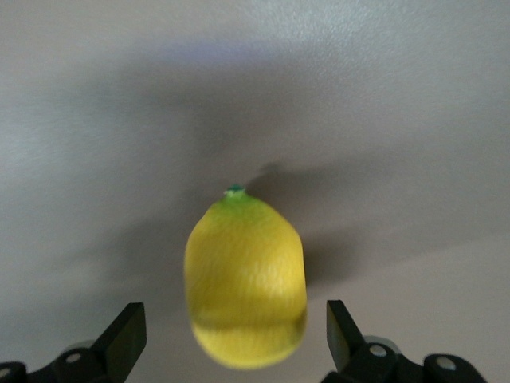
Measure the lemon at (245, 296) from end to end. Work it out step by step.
Actual size ≈ 8.7 cm
Opposite edges: (236, 185), (252, 368)
Size in the image = sqrt((252 - 236)^2 + (368 - 185)^2) = 184 px
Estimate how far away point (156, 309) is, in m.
0.205
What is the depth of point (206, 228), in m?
0.146
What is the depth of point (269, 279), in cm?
13.1
